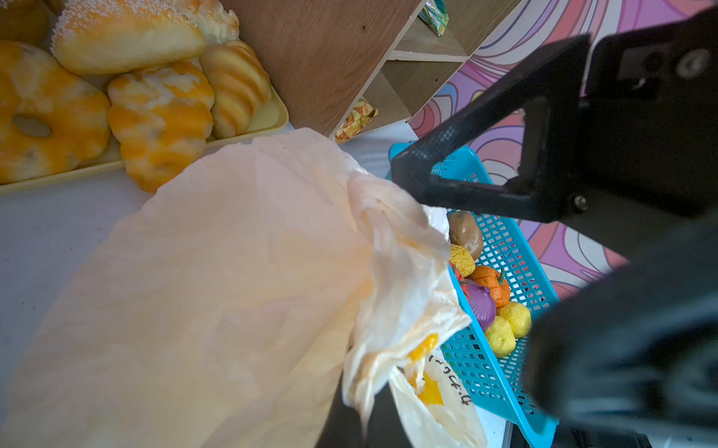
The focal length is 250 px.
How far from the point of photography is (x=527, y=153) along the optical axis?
0.343 feet

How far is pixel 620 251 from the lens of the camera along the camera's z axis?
9.1cm

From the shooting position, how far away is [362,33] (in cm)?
26.8

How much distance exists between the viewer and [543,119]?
3.71 inches

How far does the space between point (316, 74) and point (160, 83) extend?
0.542 feet

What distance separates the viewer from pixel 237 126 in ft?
0.969

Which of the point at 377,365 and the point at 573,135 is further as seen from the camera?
the point at 573,135

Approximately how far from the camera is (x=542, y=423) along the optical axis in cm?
26.9

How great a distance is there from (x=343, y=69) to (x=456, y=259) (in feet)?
0.975

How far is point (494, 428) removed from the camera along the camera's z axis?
0.361 m

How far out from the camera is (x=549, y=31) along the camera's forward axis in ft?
1.492

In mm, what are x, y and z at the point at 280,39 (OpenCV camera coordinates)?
(-108, -224, 332)

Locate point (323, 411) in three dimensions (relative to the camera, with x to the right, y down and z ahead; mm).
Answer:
(-15, 73, 102)

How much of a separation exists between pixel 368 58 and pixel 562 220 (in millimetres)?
246

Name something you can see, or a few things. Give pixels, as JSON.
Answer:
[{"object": "bag", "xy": [233, 290]}]

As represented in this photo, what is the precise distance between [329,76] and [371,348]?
0.312 m

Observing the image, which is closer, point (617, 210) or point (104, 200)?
point (617, 210)

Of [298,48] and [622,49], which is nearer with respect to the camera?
[622,49]
